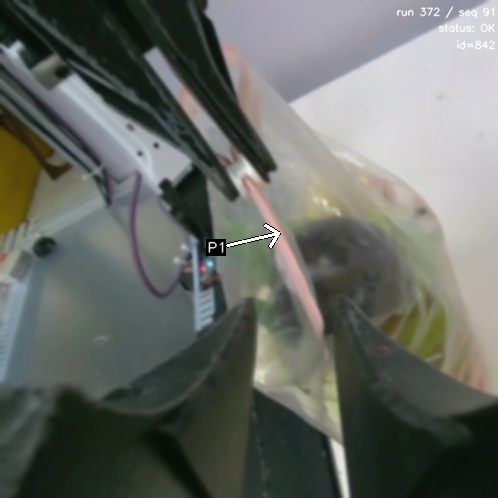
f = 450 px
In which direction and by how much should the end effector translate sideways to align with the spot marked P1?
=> 0.4cm to the left
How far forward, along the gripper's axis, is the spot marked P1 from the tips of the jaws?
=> 1.9cm
